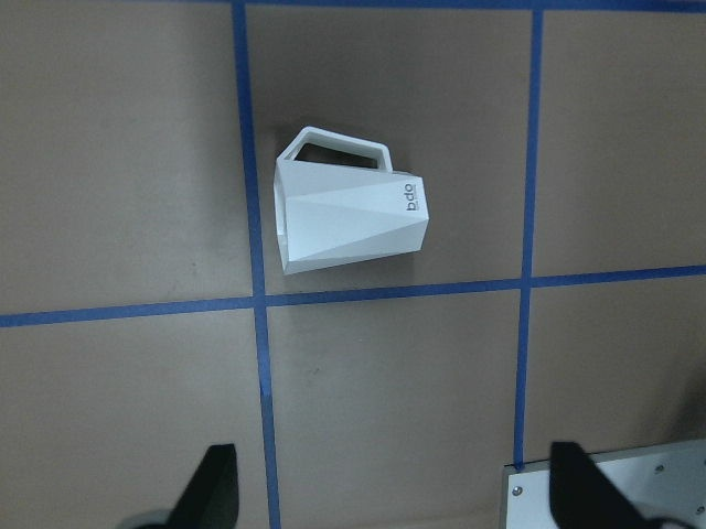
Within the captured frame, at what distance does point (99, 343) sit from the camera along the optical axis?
411 mm

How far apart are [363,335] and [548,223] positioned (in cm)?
19.5

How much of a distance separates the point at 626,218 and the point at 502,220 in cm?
12.3

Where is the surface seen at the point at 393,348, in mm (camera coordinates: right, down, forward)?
(32, 77, 459)

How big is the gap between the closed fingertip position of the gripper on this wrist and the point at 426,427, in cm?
34.1

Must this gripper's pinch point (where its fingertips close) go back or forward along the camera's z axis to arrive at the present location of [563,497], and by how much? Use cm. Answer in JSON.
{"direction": "back", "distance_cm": 2.4}

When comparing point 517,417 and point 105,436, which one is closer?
point 105,436

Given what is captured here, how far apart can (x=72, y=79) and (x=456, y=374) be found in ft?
1.296

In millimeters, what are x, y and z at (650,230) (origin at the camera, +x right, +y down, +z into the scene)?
(276, -31, 481)

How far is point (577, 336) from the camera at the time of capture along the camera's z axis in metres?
0.492

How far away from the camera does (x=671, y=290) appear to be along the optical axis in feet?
1.640

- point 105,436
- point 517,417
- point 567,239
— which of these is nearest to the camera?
point 105,436

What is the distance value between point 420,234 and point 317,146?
4.36 inches

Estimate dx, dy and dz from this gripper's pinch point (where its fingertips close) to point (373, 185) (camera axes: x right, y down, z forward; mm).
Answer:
(-1, -114, 201)

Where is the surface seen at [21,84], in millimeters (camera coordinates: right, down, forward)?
(-239, -128, 361)

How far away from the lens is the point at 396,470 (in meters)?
0.488

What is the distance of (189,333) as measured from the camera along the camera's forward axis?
42.2 centimetres

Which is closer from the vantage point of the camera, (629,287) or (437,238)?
(437,238)

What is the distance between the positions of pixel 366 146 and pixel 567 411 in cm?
33.3

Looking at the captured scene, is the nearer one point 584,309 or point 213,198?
point 213,198

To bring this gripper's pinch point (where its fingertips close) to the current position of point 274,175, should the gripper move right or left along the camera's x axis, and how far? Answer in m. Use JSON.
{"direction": "left", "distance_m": 0.078}

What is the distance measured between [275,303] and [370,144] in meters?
0.152

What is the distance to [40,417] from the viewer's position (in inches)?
16.33

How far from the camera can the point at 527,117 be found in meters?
0.435

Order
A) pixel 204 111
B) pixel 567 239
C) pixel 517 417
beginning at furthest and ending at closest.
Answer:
pixel 517 417
pixel 567 239
pixel 204 111

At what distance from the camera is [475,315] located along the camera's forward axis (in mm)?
467

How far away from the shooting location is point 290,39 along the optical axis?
38.7 centimetres
